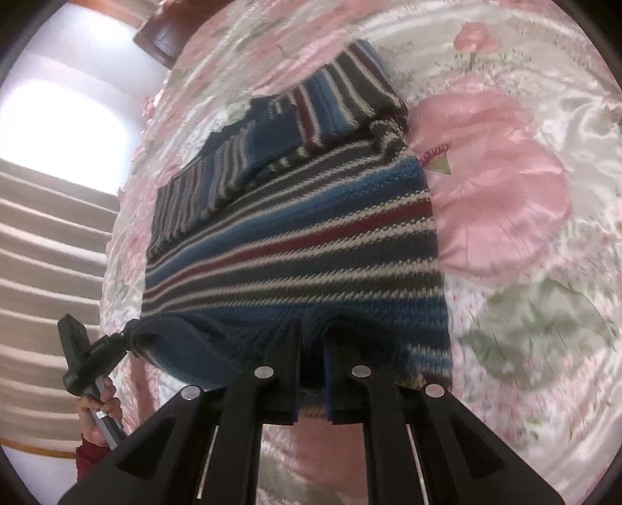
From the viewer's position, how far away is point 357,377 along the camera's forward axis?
0.241 feet

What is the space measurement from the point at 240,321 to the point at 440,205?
206 mm

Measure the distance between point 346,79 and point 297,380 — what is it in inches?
11.35

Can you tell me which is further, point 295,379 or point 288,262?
point 288,262

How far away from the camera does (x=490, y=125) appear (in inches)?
4.57

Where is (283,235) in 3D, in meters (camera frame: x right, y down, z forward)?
(-0.025, -0.027, 0.223)

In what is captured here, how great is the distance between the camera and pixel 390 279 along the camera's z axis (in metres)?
0.150

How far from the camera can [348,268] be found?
0.173 m

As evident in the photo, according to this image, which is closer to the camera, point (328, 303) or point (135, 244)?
point (328, 303)

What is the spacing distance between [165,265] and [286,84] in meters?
0.366

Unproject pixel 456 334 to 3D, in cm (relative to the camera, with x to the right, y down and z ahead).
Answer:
(8.6, 4.1, 11.7)

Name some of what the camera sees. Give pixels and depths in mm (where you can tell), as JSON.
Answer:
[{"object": "bright window", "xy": [65, 128]}, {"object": "bedspread", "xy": [505, 194], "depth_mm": 108}]

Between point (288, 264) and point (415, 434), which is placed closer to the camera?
point (415, 434)

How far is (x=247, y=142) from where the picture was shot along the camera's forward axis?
304mm

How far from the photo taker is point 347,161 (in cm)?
19.9

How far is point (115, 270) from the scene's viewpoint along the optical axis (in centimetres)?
58.8

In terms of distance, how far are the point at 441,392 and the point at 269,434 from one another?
181 mm

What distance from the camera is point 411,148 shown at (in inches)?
6.34
